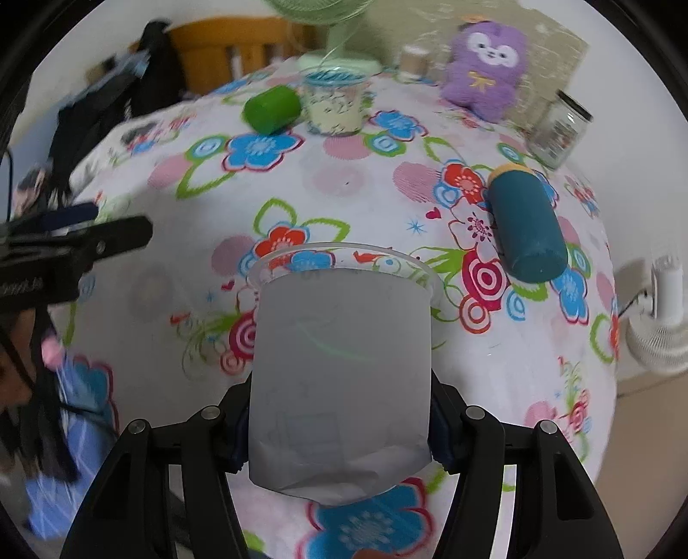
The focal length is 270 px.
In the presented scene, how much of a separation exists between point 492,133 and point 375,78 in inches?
9.38

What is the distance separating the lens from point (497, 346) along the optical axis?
17.5 centimetres

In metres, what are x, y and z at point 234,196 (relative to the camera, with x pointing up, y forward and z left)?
(0.088, 0.213, 0.098)

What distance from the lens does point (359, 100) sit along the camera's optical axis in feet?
0.737

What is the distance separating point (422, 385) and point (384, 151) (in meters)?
0.258

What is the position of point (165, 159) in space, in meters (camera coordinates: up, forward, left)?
(0.161, 0.235, 0.213)

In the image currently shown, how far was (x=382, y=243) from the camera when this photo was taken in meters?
0.204

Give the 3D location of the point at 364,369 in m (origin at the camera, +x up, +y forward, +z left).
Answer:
(-0.022, 0.076, -0.007)

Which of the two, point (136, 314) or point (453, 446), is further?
point (136, 314)

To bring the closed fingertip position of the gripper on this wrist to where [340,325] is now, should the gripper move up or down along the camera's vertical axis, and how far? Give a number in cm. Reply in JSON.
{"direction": "up", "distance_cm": 2.7}

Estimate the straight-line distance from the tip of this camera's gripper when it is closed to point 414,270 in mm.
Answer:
99

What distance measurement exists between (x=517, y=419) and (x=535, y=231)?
14.9cm

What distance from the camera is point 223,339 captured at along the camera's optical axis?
16.1cm

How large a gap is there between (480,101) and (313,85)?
0.323m

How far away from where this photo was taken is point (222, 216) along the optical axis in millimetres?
202

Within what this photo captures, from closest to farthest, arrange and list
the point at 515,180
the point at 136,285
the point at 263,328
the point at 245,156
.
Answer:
1. the point at 263,328
2. the point at 136,285
3. the point at 515,180
4. the point at 245,156

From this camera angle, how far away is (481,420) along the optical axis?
0.225ft

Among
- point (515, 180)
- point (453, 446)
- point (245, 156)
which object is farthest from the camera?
point (245, 156)

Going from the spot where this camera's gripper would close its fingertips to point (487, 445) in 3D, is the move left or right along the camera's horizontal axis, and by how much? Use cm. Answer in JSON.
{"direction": "right", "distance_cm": 4.0}

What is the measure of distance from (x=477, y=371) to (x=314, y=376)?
5.60 inches

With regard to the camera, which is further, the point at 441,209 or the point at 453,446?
the point at 441,209

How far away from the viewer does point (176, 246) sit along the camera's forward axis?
187mm

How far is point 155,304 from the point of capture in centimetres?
16.5

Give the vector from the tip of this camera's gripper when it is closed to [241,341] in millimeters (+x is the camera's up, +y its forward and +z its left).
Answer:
(5, 32, 67)

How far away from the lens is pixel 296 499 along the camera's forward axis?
0.402 feet

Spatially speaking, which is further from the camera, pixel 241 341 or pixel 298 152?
pixel 298 152

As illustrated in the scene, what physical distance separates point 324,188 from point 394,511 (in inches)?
10.11
